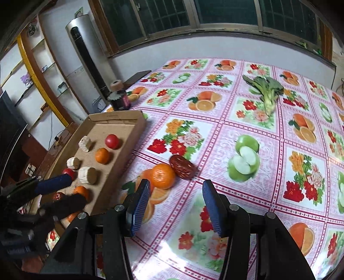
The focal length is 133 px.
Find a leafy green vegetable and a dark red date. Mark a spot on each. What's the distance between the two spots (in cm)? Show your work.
Leafy green vegetable: pixel (266, 92), depth ≈ 23.1 cm
Dark red date: pixel (182, 166), depth ≈ 18.2 cm
Offset in the image plane ≈ 25.0 cm
Depth offset = 23.1 - 18.2 = 4.9 cm
Straight-line distance = sqrt(offset in the image plane^2 + depth offset^2) = sqrt(25.0^2 + 4.9^2) = 25.5 cm
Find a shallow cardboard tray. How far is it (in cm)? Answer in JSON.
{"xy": [137, 123], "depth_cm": 25.3}
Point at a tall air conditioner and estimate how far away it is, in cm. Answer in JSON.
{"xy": [86, 54], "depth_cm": 108.8}
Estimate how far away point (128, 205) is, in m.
0.08
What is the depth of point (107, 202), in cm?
18.8
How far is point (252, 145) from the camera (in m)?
0.20
